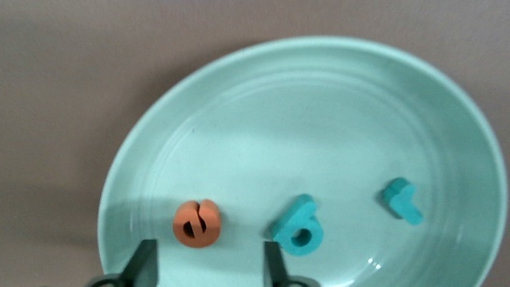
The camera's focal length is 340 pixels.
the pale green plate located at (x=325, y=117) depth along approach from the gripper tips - 1 cm
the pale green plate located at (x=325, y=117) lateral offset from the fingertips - 6 cm to the right
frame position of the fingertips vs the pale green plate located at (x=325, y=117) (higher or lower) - lower
